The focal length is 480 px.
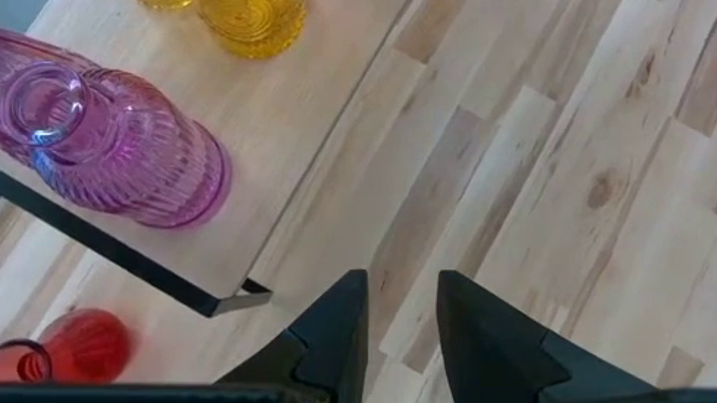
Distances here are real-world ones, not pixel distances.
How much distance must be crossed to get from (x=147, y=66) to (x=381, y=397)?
31.3 centimetres

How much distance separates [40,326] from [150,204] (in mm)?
291

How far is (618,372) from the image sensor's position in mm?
62

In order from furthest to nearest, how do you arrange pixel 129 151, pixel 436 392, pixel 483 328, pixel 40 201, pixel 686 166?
pixel 686 166
pixel 436 392
pixel 40 201
pixel 129 151
pixel 483 328

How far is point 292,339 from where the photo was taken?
2.81 inches

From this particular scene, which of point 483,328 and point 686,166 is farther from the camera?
point 686,166

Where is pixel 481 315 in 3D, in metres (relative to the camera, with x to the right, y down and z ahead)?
(0.021, 0.019, 0.080)

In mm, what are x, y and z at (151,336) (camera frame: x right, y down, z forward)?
(-179, 117, 411)

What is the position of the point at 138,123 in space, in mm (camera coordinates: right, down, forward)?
(-87, -31, 189)

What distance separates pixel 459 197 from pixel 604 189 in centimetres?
13.5

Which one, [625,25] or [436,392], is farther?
[625,25]

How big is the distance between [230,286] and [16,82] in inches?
5.94

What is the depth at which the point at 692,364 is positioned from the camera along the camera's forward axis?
0.408 m

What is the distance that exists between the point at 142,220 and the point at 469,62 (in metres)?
0.334

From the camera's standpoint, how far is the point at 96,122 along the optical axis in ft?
0.571

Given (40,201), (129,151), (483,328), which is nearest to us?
(483,328)

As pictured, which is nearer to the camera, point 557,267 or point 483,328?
point 483,328

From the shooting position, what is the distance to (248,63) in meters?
0.294

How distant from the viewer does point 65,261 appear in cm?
42.1

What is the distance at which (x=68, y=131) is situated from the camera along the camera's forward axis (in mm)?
169

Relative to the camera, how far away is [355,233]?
0.425m

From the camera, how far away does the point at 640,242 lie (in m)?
0.424

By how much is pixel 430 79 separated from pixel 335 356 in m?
0.412
